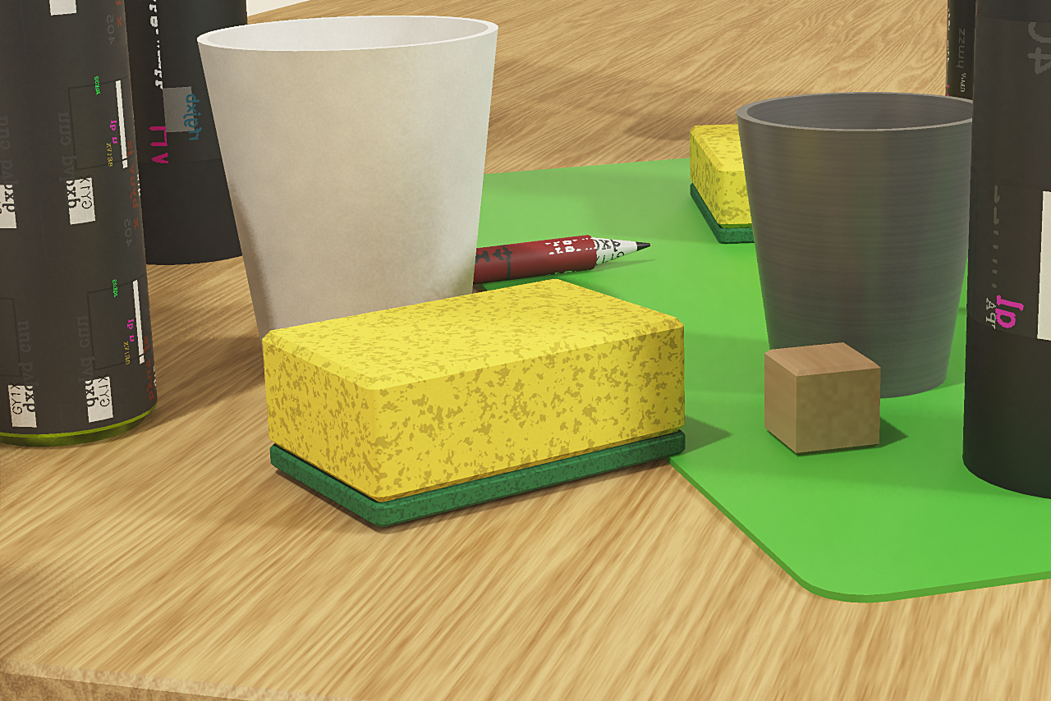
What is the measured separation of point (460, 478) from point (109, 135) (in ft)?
0.47

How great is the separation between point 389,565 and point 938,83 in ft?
2.60

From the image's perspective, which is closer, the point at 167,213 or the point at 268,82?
the point at 268,82

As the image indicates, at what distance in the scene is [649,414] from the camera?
0.52 metres

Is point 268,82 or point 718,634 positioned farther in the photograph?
point 268,82

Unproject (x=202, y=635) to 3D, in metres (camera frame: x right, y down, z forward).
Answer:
(-0.069, 0.061, 0.426)

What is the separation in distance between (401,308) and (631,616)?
0.14 meters

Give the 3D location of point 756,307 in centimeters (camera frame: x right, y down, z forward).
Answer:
(7.8, -1.5, 67.3)

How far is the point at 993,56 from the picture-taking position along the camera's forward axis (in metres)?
0.47

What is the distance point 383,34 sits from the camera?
0.65m

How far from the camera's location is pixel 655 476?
0.52m

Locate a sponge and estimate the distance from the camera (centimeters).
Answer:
(473, 397), 48.5 centimeters

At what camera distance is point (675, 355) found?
517 mm

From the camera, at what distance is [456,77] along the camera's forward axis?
0.58 metres

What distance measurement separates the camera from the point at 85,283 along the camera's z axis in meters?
0.54

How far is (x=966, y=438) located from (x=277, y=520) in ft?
0.58

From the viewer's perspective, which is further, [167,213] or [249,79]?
[167,213]

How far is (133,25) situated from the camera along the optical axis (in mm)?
748
